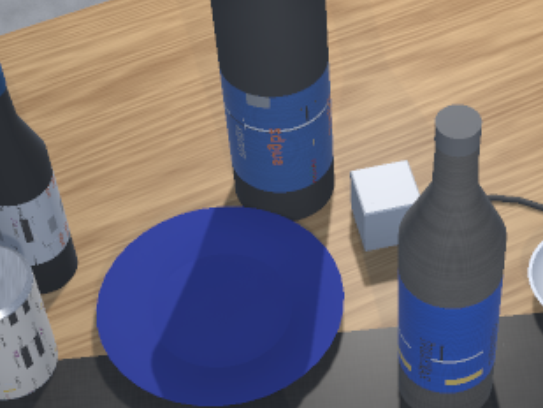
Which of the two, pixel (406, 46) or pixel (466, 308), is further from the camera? pixel (406, 46)
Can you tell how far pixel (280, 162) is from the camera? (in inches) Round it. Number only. 47
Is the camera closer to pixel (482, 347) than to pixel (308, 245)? Yep
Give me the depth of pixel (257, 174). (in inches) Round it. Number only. 48
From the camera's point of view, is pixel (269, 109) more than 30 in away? Yep
